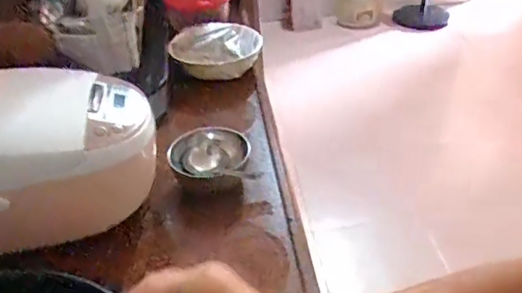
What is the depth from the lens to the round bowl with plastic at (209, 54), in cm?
102.1
